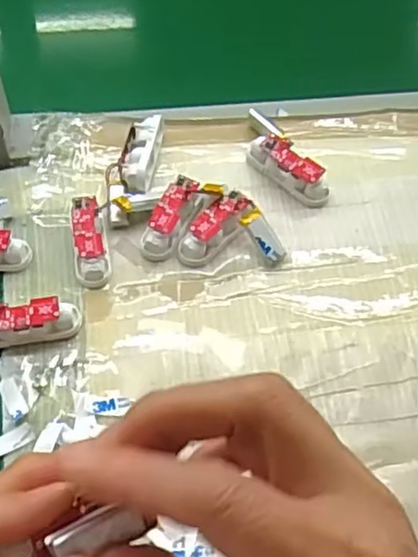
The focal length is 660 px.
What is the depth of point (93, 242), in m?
0.392
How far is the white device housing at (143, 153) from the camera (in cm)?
43.1
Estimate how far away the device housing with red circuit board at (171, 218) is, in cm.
40.9
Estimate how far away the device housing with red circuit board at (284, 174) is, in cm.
43.0
